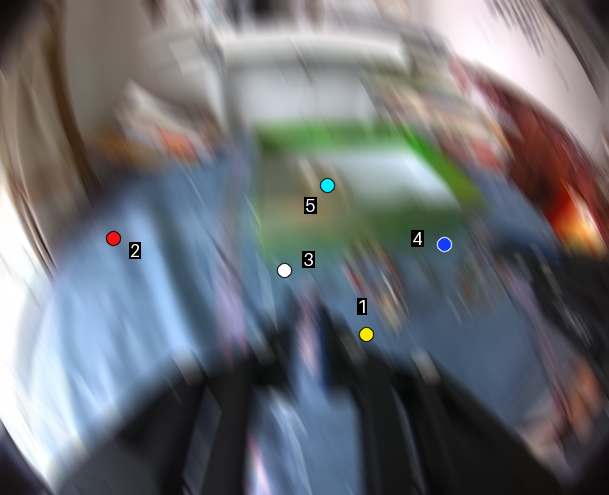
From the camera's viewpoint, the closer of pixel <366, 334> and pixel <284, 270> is pixel <366, 334>.
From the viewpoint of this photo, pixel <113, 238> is 27.3 cm away.
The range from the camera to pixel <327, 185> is 33.4 cm.
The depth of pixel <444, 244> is 27.1 cm.
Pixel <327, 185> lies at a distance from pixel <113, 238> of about 34.4 cm.
